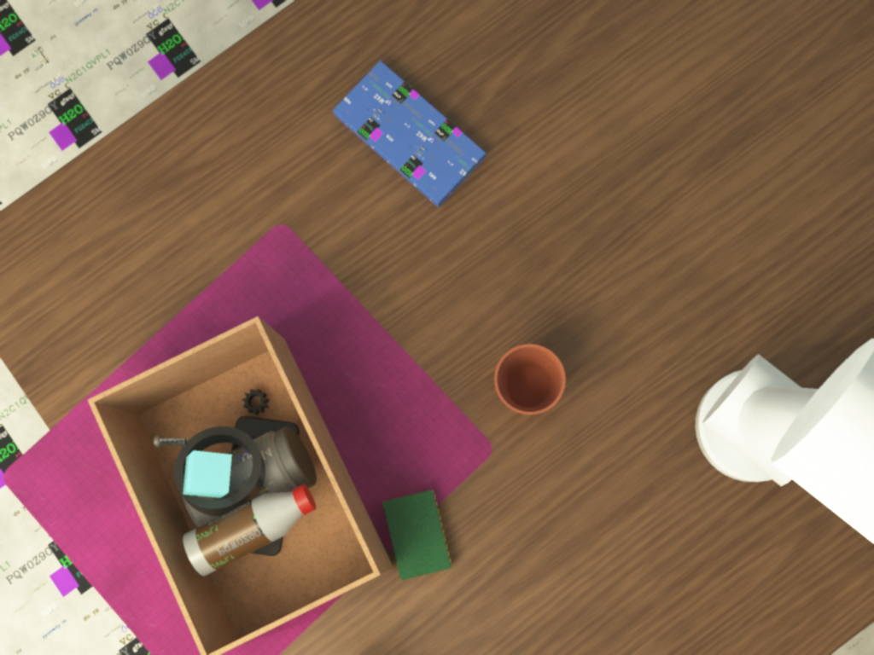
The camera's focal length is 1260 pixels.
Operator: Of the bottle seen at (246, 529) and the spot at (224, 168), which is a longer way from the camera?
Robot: spot at (224, 168)
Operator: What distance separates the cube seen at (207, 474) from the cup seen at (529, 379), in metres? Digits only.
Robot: 0.40
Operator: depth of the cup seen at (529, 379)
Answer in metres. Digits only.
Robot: 1.48
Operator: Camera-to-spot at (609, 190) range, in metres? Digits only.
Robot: 1.51
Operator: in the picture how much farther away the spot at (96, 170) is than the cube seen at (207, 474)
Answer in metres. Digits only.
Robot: 0.23
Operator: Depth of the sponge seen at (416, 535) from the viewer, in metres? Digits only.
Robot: 1.44
